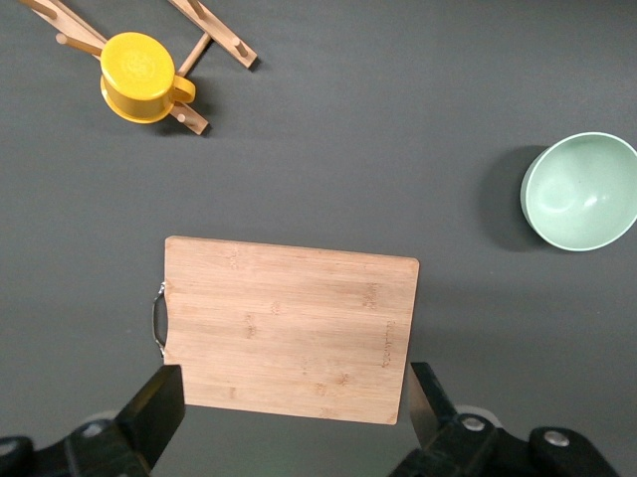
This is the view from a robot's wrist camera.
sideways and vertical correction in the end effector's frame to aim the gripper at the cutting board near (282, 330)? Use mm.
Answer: It's 43 millimeters to the left and 86 millimeters down in the gripper's frame.
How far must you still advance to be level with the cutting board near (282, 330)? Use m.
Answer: The cutting board near (282, 330): 0.347 meters.
